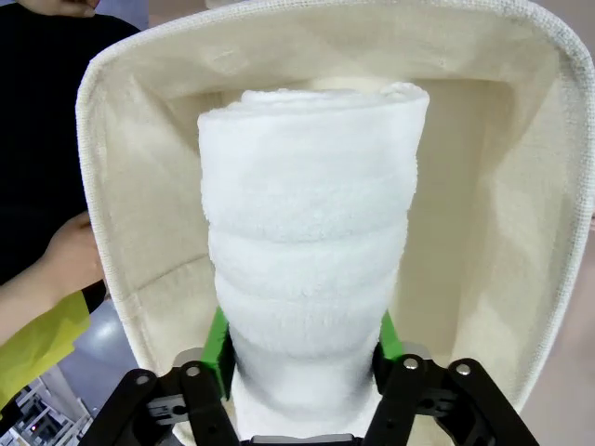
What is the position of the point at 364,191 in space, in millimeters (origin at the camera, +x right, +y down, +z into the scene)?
(17, -9, 83)

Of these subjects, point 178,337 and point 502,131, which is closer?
point 502,131

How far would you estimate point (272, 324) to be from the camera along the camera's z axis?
10.0 cm

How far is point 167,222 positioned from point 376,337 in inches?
5.61

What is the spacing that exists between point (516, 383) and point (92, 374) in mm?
2602

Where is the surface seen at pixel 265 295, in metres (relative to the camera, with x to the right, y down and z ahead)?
(-0.009, 0.020, 0.096)

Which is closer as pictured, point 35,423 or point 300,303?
point 300,303

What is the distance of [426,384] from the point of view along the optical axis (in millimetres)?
92

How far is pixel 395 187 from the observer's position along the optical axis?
0.286 ft

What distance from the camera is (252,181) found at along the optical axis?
0.081 meters

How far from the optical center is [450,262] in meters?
0.235

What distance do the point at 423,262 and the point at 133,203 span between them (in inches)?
7.96

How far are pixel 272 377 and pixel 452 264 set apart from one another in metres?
0.177

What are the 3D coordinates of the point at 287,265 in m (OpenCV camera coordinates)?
(-0.002, 0.010, 0.090)

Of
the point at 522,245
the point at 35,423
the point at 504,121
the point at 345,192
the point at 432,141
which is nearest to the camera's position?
the point at 345,192

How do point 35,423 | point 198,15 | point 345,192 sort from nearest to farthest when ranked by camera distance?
point 345,192
point 198,15
point 35,423

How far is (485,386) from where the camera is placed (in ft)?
0.275

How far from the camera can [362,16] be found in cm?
10.2

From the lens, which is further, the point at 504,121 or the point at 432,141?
the point at 432,141

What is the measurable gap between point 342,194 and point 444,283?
7.77 inches

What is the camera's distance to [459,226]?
223mm

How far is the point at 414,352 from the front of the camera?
0.109 meters

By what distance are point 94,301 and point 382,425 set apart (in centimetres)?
159.1
